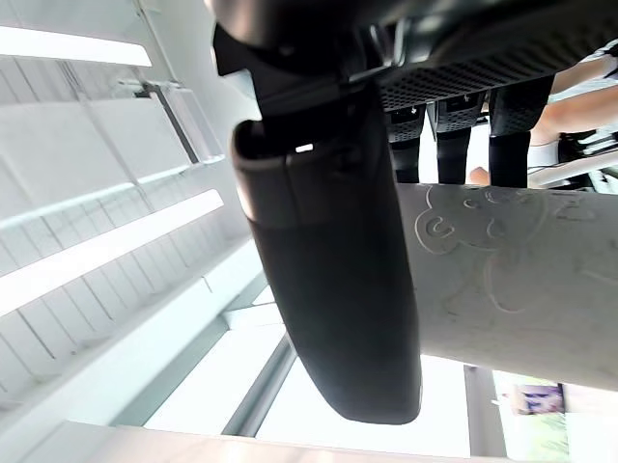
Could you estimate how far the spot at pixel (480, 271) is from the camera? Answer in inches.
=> around 3.0in
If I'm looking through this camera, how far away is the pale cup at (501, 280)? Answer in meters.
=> around 0.074m
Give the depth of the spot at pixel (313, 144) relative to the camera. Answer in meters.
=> around 0.045m
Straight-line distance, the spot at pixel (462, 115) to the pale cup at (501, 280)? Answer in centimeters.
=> around 6.1cm
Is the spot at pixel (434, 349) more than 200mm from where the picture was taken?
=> no
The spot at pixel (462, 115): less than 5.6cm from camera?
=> no
